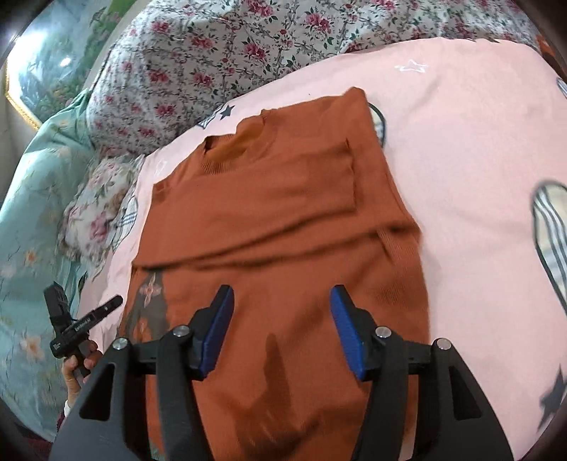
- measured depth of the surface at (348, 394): 5 inches.
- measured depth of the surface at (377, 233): 6 inches.
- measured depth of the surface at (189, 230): 12 inches.
